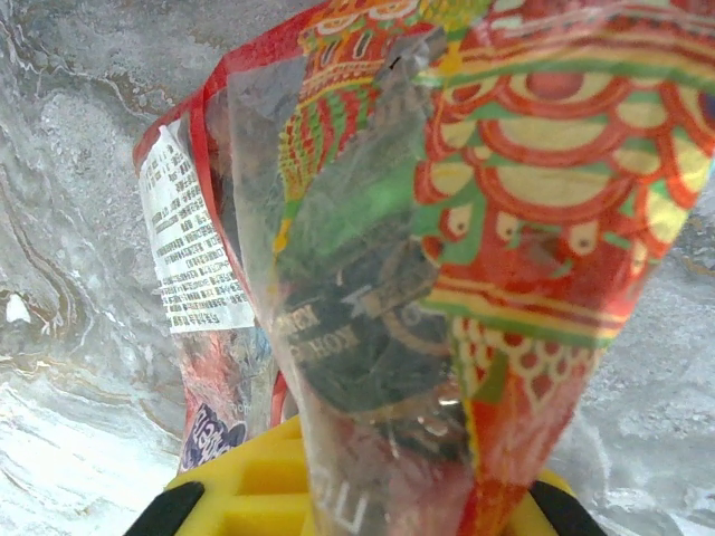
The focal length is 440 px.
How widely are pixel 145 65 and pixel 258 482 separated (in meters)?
0.22

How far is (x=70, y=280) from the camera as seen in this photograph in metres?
0.24

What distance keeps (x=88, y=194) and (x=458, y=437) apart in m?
0.25

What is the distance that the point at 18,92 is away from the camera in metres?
0.25

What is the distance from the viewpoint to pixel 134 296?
0.753 feet

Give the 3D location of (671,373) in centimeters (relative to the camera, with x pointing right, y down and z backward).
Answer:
(10.8, 3.6, -14.9)

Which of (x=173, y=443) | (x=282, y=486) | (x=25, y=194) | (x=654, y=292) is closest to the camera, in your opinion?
(x=282, y=486)

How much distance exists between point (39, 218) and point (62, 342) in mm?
73

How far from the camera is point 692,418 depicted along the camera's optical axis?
14.8cm

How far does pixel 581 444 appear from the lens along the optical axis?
0.16m

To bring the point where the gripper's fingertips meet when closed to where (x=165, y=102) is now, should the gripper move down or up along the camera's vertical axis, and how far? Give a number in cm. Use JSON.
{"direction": "up", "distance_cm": 11.7}

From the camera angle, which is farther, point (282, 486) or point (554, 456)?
point (554, 456)

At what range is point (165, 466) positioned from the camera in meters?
0.23

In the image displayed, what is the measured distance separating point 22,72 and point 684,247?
1.094ft

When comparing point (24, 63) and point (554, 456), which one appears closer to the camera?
point (554, 456)

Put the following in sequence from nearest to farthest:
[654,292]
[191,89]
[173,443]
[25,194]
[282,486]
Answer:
1. [282,486]
2. [654,292]
3. [191,89]
4. [173,443]
5. [25,194]

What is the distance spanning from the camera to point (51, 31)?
236mm

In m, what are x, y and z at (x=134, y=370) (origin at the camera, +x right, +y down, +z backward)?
(-0.121, 0.055, -0.234)

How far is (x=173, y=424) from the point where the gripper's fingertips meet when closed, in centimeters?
17.2

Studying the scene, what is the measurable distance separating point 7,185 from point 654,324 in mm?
337

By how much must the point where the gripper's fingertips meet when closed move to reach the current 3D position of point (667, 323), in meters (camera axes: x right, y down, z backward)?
(0.105, -0.017, -0.055)

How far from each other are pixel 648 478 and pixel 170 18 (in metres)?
0.28

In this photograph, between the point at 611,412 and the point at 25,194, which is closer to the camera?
the point at 611,412

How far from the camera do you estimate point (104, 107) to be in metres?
0.23

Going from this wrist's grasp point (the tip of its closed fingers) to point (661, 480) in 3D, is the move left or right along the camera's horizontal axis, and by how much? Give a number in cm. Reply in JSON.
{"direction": "right", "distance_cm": 10.6}

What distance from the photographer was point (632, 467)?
0.509 feet

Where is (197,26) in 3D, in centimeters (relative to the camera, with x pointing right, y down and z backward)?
(-7.6, -11.4, -20.4)
